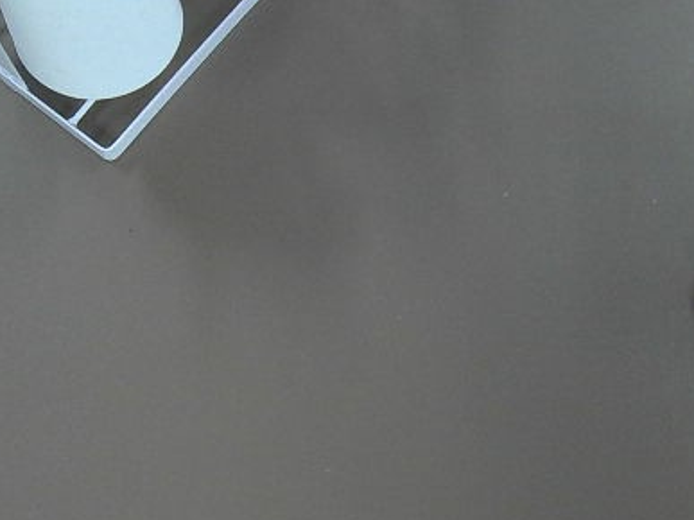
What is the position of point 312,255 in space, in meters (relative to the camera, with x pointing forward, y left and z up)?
(0.445, 0.018, 0.002)

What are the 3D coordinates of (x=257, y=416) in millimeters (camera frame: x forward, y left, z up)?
(420, 46, -80)

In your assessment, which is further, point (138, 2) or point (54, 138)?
point (54, 138)

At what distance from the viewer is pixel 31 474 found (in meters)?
0.402

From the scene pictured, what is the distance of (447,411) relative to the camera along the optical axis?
1.415 feet

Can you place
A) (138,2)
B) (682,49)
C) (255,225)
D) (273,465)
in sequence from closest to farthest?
(138,2) → (273,465) → (255,225) → (682,49)

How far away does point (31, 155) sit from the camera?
442mm

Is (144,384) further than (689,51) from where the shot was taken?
No

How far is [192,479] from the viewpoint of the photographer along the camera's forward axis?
16.11 inches

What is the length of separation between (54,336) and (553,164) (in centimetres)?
28.4

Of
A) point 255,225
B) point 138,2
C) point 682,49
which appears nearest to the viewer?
point 138,2

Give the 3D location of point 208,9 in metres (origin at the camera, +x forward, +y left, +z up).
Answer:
(0.472, 0.077, 0.139)

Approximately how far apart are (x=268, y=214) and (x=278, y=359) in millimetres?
78

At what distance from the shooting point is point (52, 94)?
449 millimetres

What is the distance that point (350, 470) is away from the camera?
419 mm

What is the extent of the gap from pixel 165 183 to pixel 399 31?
15.8cm

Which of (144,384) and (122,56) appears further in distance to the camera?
(144,384)

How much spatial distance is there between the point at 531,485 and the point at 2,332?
0.282 m

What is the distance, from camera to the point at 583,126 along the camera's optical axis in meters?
0.479

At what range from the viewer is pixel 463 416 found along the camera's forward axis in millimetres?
432

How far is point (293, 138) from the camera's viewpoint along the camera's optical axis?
1.508 ft

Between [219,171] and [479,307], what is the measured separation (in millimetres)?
157

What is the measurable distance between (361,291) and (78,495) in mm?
177
